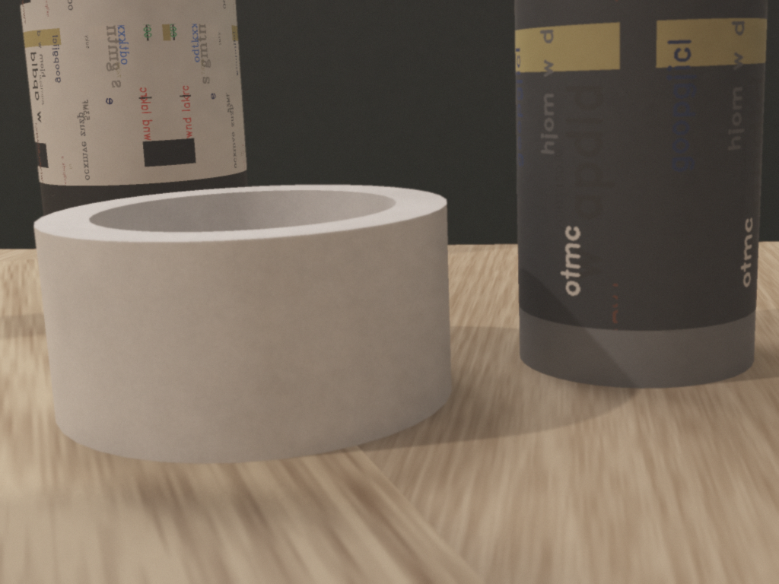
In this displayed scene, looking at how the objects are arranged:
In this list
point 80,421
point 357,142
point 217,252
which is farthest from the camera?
point 357,142

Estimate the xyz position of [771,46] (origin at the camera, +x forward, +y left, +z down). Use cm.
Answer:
(69.9, -25.7, -16.5)

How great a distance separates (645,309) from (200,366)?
11.1cm

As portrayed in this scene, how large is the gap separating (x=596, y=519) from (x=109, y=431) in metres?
0.108

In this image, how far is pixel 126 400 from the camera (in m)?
0.224

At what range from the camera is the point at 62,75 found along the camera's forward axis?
407 millimetres

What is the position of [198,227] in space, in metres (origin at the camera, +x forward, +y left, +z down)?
(0.296, 0.054, -0.018)

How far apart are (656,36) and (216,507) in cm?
14.6

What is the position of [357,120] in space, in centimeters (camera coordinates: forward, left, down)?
(75.6, 2.4, -12.5)

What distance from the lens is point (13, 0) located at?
0.780 meters

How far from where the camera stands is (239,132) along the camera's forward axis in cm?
44.3

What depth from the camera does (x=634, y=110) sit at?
9.77 inches

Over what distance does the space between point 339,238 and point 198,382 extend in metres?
0.042

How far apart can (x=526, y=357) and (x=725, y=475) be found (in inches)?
3.41

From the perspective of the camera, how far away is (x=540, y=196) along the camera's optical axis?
0.268 m

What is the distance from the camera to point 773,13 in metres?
0.695

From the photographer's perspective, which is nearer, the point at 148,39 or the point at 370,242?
the point at 370,242

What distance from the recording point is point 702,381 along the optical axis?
263 millimetres

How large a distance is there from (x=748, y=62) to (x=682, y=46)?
0.020m

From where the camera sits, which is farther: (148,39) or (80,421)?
(148,39)

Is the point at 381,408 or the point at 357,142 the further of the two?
the point at 357,142

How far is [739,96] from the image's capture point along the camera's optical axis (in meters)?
0.253

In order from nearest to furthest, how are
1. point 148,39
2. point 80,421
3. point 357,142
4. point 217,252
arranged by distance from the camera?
point 217,252 < point 80,421 < point 148,39 < point 357,142
